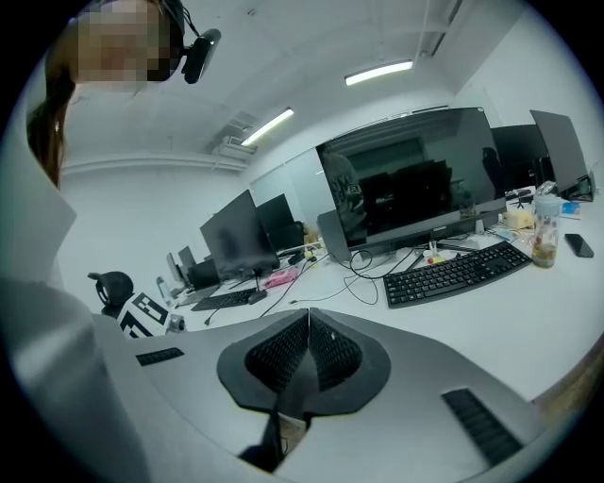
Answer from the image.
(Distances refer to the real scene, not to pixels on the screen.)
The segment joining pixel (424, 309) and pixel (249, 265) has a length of 76.7 centimetres.
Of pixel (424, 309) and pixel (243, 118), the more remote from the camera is pixel (243, 118).
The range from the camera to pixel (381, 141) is 33.7 centimetres.
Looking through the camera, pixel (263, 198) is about 352.8 centimetres away.
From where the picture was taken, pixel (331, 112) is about 233.1 centimetres away.
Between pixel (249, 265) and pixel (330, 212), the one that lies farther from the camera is pixel (249, 265).
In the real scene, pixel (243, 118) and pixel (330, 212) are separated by 336.7 centimetres, point to point.
